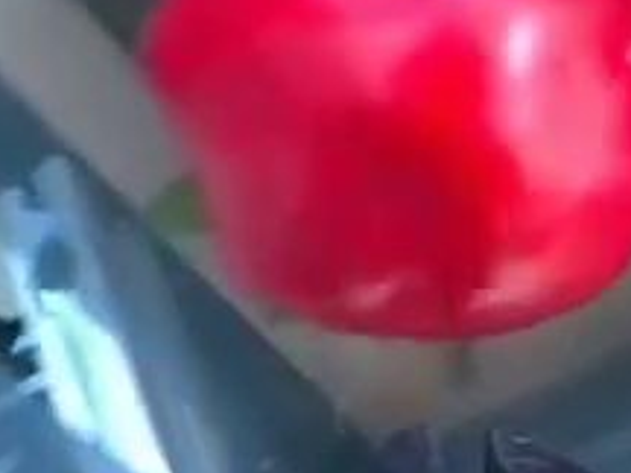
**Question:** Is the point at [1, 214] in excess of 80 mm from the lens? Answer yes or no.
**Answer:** yes

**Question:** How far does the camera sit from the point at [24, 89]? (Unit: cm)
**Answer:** approx. 17.7 cm

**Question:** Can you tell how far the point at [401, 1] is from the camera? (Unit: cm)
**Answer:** approx. 10.4 cm

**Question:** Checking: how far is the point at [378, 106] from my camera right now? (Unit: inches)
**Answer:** approx. 4.2 in

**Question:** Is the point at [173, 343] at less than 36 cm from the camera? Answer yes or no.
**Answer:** yes

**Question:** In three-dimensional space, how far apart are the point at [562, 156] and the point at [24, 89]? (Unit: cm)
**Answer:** approx. 10.8 cm

